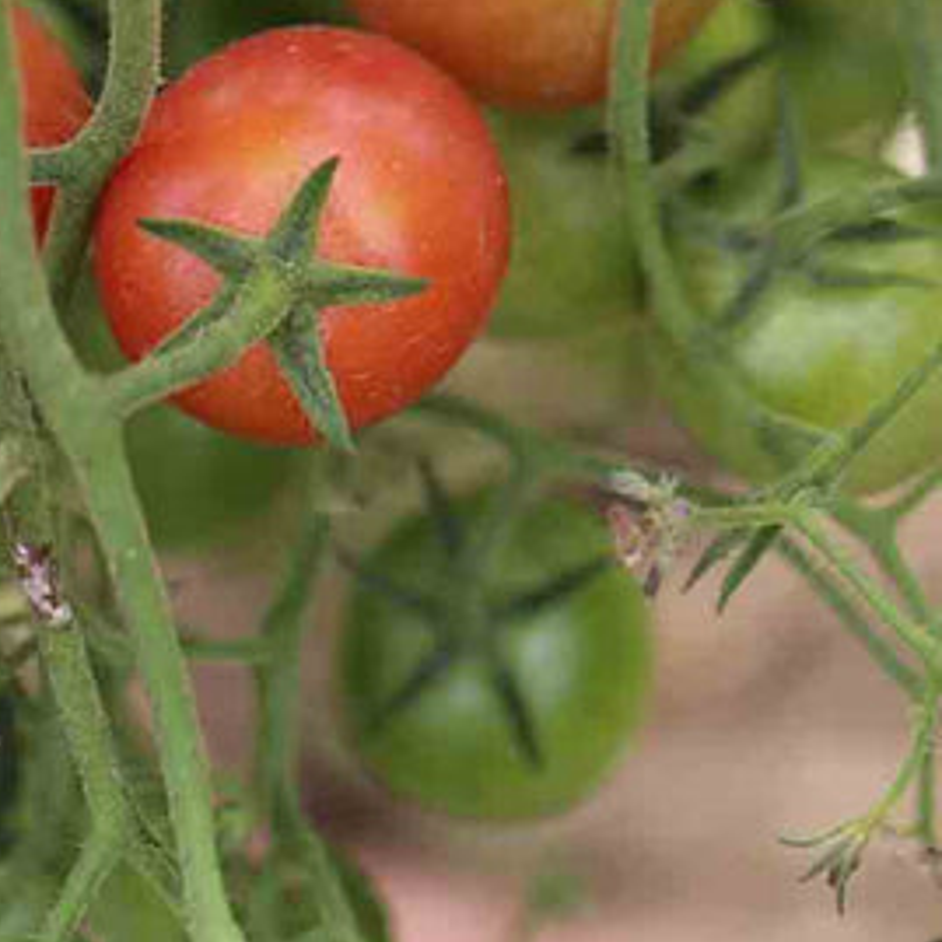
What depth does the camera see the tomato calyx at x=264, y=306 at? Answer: 265 mm or so.
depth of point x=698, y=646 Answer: The depth is 465 mm.
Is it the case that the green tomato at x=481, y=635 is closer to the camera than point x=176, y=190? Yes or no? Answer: no
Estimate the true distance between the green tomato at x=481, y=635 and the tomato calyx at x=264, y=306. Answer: The distance is about 98 mm.
